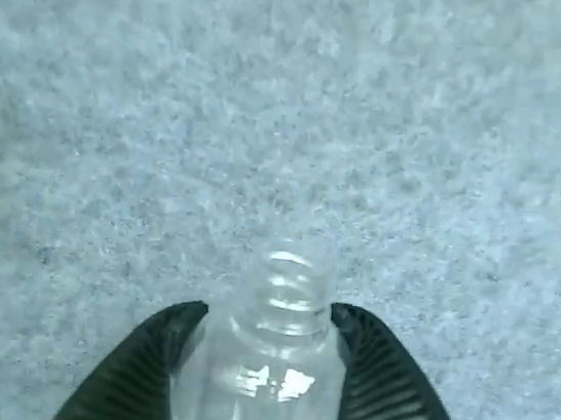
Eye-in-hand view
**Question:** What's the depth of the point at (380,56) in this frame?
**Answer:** 14.2cm

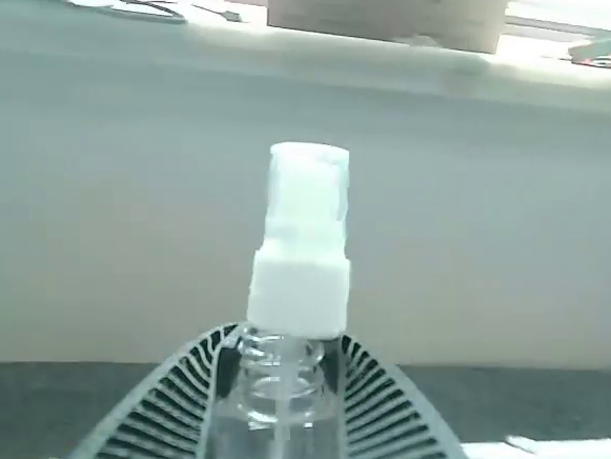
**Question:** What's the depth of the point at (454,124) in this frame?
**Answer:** 35.1cm

